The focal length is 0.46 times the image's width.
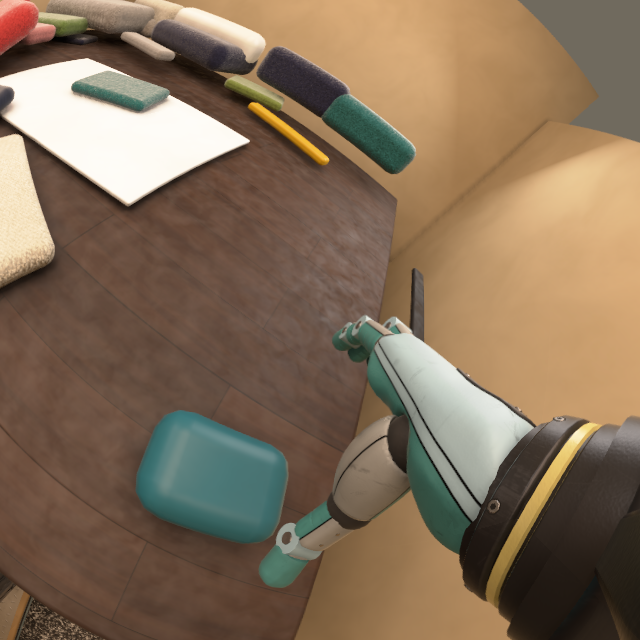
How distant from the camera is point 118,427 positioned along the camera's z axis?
290 millimetres

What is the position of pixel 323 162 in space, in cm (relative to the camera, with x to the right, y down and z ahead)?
(1.4, -61.8, 103.5)

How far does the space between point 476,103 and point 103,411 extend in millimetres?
2369

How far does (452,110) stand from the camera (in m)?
1.50

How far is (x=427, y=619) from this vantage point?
1.342ft

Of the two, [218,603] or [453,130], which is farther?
[453,130]

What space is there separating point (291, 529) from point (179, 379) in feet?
1.06

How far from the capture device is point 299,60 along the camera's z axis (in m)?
0.99

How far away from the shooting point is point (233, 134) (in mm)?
808

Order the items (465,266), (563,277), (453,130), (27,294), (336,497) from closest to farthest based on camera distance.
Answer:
(336,497) < (27,294) < (563,277) < (465,266) < (453,130)

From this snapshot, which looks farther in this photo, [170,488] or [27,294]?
[27,294]

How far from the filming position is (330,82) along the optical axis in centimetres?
103.2

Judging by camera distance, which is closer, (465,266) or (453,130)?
(465,266)

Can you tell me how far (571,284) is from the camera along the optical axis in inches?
27.44

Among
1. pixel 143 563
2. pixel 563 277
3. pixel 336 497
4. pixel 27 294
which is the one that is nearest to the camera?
pixel 336 497

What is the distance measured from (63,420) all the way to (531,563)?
0.42 m

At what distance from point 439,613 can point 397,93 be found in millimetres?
2543

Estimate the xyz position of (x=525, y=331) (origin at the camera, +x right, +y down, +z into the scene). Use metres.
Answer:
(0.673, 0.038, 0.795)

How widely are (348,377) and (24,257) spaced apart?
60.9cm

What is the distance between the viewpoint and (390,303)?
189.6 cm

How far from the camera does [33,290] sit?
28.3 centimetres

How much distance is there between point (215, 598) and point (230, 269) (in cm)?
54.6

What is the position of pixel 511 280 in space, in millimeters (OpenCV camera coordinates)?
(764, -158, 987)
